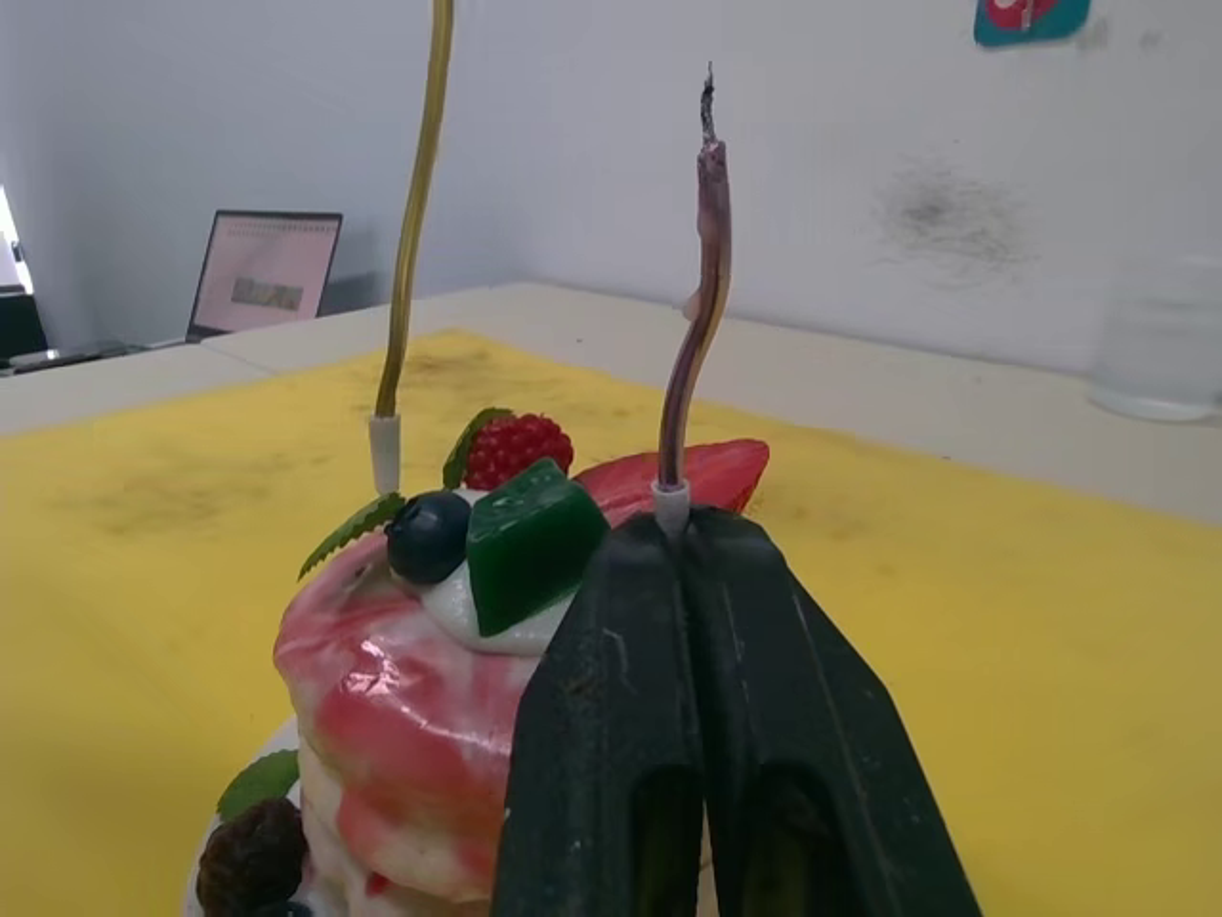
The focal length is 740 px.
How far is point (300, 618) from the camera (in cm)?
11.8
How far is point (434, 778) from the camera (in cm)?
9.6
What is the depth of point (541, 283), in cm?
86.1
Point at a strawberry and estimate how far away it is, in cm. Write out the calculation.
Pixel: (499, 444)
Endpoints: (455, 449), (571, 449)
Size in the image = 571 - 455 = 116 px
Real size ≈ 2.1 cm
Distance = focal length × real size / size in the image = 740 × 2.1 / 116 = 13.4 cm
